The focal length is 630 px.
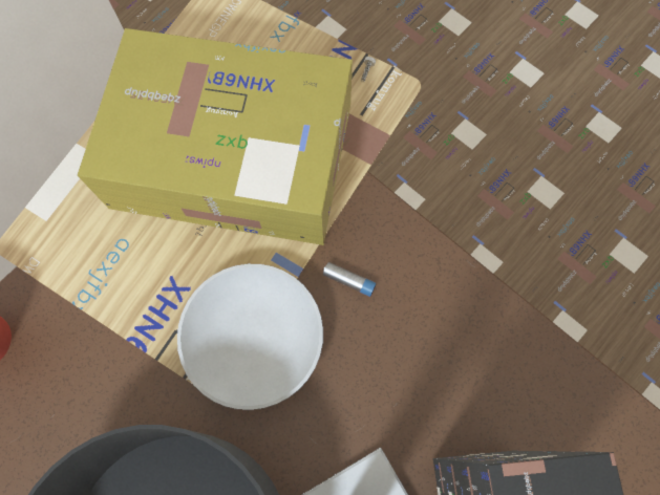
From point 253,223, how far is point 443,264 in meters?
0.187

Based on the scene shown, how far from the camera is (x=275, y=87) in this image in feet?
1.895

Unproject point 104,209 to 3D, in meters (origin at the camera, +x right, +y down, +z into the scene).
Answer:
(-0.230, -0.039, 0.634)

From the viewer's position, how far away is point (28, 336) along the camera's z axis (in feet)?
1.957

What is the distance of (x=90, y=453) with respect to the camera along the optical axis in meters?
0.484

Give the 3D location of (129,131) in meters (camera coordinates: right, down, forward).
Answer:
(-0.182, -0.105, 0.566)

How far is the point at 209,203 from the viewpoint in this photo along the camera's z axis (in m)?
0.563

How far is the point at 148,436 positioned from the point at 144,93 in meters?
0.307

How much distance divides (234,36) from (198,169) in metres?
0.217

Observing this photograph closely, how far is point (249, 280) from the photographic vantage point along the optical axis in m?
0.591

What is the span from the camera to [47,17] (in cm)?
84.0

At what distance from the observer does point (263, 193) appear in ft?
1.791

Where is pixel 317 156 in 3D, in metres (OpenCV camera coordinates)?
(-0.011, -0.080, 0.556)

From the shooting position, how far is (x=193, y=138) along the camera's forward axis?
1.846ft

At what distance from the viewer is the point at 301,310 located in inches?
22.96

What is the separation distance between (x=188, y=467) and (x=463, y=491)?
0.816 feet
